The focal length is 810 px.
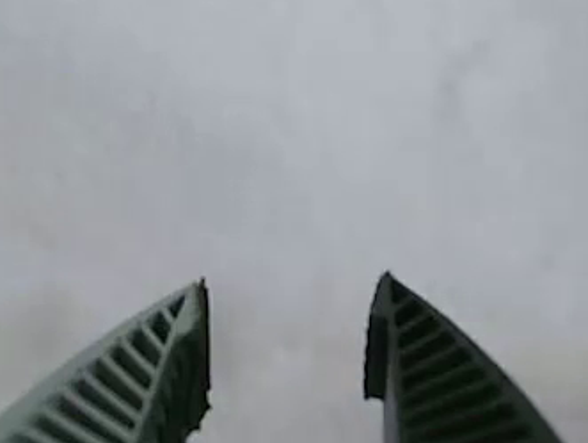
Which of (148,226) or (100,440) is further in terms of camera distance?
(148,226)

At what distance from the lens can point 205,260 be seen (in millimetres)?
140

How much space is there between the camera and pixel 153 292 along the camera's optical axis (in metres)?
0.141

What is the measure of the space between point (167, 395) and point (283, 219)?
4.5 cm

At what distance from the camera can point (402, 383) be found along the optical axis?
107 millimetres

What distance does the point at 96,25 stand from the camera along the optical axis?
0.432 ft

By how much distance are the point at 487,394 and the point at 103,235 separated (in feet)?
0.224

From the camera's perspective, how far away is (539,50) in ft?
0.465

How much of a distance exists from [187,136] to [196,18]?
0.020 m

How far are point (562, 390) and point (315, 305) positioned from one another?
47 millimetres

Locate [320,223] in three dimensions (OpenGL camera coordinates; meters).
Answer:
(0.005, 0.000, -0.141)

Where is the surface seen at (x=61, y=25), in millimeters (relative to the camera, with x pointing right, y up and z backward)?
(-39, 33, -131)

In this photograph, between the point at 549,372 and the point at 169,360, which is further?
the point at 549,372

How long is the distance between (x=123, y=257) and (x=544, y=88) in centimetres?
7.9

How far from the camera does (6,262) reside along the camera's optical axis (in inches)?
5.41

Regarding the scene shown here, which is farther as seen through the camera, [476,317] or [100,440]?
[476,317]

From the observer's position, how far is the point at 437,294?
5.77 inches

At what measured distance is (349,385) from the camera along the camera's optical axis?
5.79 inches

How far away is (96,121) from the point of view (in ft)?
0.441

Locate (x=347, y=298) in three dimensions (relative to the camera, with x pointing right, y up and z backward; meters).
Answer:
(0.009, -0.013, -0.144)
